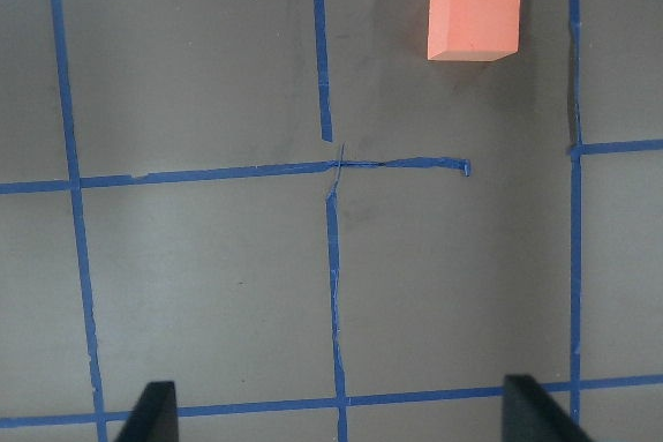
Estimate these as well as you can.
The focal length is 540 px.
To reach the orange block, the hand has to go right.
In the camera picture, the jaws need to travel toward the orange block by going up.
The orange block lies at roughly 43.7 centimeters from the camera.
